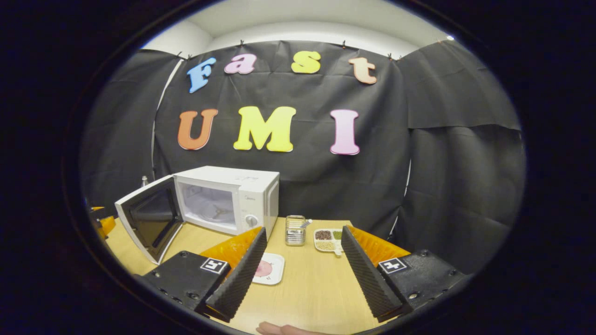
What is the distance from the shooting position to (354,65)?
75.1 centimetres

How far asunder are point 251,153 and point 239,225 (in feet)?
1.654

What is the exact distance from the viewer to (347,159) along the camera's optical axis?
0.840 metres

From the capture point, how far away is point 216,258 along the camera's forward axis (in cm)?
7.5

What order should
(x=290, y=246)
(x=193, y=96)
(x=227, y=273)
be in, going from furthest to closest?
(x=193, y=96) > (x=290, y=246) > (x=227, y=273)

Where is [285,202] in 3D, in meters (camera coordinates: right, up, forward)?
(-0.074, -0.218, 0.875)

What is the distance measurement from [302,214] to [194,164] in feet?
2.623

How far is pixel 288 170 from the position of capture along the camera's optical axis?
0.857 metres

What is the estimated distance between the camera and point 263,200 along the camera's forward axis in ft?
1.478

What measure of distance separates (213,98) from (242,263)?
107.8 cm

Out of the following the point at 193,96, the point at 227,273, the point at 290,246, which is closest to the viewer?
the point at 227,273

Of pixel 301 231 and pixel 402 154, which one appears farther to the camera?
pixel 402 154

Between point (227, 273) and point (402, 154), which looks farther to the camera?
point (402, 154)

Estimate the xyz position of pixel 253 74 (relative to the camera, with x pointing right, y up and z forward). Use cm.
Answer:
(-29.7, 72.4, 77.3)

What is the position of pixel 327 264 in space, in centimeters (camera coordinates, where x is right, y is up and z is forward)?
(9.7, -35.5, 40.3)

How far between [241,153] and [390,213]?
108.3cm

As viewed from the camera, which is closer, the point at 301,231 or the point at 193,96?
the point at 301,231

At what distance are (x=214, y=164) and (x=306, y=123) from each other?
0.633 metres

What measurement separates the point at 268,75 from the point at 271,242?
1065 mm

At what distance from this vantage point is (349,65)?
756 millimetres

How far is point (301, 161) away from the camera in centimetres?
85.0

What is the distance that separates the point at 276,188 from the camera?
0.691 metres

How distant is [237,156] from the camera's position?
84.9cm
